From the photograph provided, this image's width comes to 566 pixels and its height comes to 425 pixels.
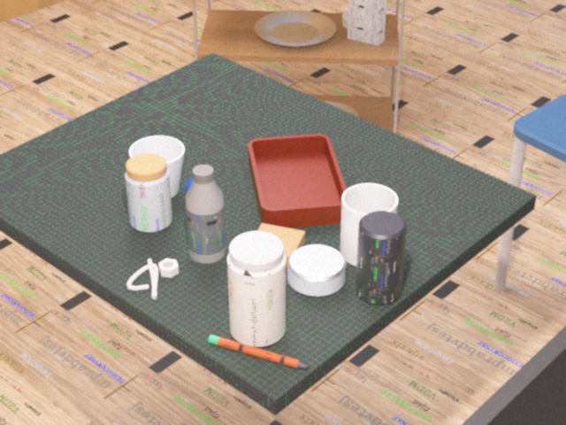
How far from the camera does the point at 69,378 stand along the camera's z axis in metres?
2.414

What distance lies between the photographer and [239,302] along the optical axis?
1.434 meters

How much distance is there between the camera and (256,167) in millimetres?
1771

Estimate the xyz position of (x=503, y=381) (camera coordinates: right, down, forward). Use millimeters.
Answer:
(485, 371, 2406)

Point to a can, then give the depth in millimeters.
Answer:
(380, 257), 1494 millimeters

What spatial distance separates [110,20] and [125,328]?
1657 millimetres

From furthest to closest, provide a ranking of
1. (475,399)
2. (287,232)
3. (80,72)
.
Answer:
(80,72)
(475,399)
(287,232)

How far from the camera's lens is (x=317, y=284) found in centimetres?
154.4

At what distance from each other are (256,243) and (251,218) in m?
0.298

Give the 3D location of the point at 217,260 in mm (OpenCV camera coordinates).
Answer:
(-98, 72, 1629)

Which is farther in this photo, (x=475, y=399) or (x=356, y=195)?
(x=475, y=399)

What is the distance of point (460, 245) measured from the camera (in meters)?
1.661

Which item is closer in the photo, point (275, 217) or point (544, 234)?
point (275, 217)

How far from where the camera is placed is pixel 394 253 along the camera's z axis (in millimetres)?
1495

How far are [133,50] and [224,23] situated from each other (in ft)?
1.991

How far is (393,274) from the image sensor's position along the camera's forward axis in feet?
4.976

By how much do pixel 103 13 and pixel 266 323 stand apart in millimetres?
2699

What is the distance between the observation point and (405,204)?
175.0 cm
